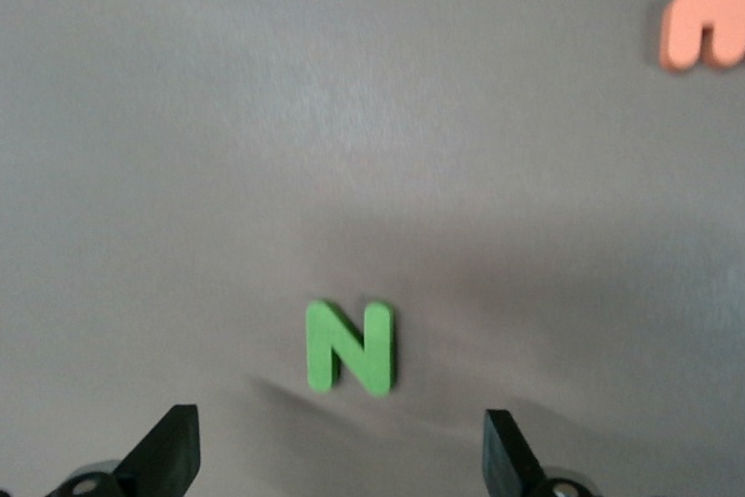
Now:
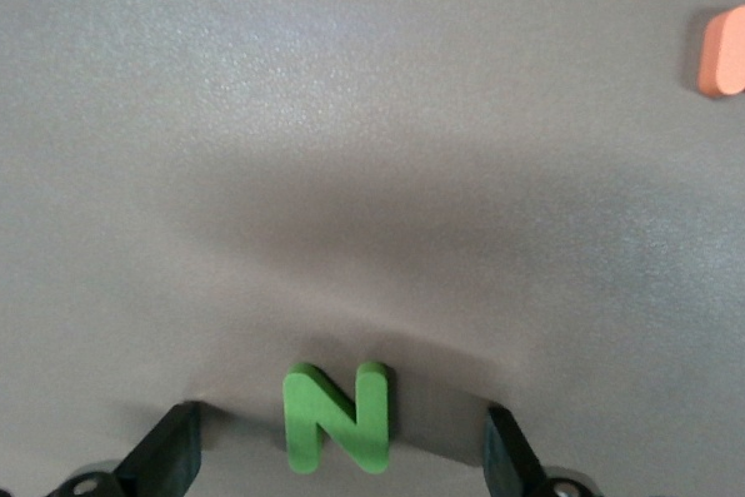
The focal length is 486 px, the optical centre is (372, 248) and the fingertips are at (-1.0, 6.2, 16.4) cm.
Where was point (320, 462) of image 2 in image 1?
[333, 381]
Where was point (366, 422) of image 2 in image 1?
[372, 349]
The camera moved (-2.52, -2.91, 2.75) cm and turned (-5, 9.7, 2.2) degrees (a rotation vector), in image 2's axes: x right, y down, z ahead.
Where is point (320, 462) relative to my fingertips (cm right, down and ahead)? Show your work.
In image 1: (333, 381)
Lens distortion: small
Without the rotation = (333, 381) rotated by (5, -9.7, -2.2) degrees = (254, 342)
Shift in y = 342 - 462 = -120 px
Pixels from centre = 342 - 248 = 94 px
Depth = (focal length * move down - pixels from centre * move ahead) / shift = (486 * (-2.91) - 94 * 2.75) / (-120) = (-1414.26 - 258.5) / (-120) = -1672.76 / (-120) = 13.9 cm
Right of the camera = (x - centre x) * depth / focal length = (320 - 372) * 13.9 / 486 = -1.5 cm
Down from the camera = (y - centre y) * depth / focal length = (462 - 248) * 13.9 / 486 = 6.1 cm
Offset = (right, down, depth) - fingertips = (-1.5, 6.1, 13.9) - (-1.0, 6.2, 16.4) = (-0.5, -0.1, -2.5) cm
Is that point where the fingertips would close? maybe
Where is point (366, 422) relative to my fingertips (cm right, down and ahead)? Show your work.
In image 1: (372, 349)
Lens distortion: small
Without the rotation = (372, 349) rotated by (5, -9.7, -2.2) degrees = (293, 308)
Shift in y = 308 - 422 = -114 px
Pixels from centre = 308 - 248 = 60 px
Depth = (focal length * move down - pixels from centre * move ahead) / shift = (486 * (-2.91) - 60 * 2.75) / (-114) = (-1414.26 - 165) / (-114) = -1579.26 / (-114) = 13.9 cm
Right of the camera = (x - centre x) * depth / focal length = (366 - 372) * 13.9 / 486 = -0.2 cm
Down from the camera = (y - centre y) * depth / focal length = (422 - 248) * 13.9 / 486 = 5.0 cm
Offset = (right, down, depth) - fingertips = (-0.2, 5.0, 13.9) - (-1.0, 6.2, 16.4) = (0.8, -1.2, -2.5) cm
Is that point where the fingertips would close? maybe
